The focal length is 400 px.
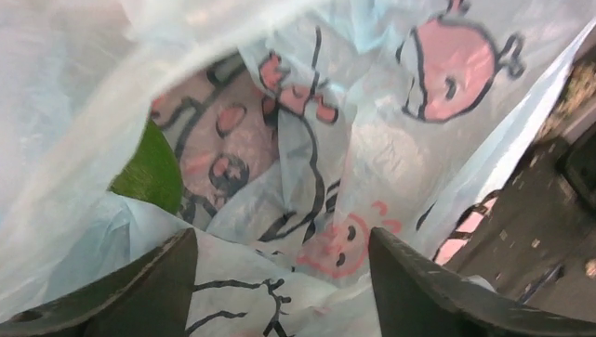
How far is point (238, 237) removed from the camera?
214 millimetres

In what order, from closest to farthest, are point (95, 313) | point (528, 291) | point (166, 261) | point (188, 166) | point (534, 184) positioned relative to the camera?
point (95, 313) → point (166, 261) → point (188, 166) → point (528, 291) → point (534, 184)

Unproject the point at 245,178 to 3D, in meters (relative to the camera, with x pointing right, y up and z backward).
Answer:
(-0.029, -0.006, -0.219)

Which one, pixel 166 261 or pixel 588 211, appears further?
pixel 588 211

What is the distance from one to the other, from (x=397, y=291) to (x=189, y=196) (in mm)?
132

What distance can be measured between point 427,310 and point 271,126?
15.8cm

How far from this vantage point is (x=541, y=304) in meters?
0.251

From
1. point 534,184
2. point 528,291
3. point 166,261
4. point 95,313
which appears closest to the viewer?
point 95,313

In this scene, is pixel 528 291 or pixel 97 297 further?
pixel 528 291

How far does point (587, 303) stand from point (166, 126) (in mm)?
284

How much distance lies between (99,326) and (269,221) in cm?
15.1

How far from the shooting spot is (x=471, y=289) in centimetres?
9.0

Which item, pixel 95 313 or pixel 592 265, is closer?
pixel 95 313

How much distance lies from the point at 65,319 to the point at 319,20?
0.496 feet

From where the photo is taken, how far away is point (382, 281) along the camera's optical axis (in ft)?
0.413

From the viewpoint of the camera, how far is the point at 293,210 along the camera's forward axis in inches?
8.57

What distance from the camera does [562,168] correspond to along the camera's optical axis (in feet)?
0.906

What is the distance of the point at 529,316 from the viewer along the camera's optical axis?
2.83 inches

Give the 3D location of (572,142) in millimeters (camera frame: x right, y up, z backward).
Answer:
(193, 18, -288)

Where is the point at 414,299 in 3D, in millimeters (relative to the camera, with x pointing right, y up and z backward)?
(28, -31, -95)

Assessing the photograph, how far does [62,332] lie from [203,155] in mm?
163

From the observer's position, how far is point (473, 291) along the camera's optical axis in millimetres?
88

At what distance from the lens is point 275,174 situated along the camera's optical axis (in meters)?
0.221
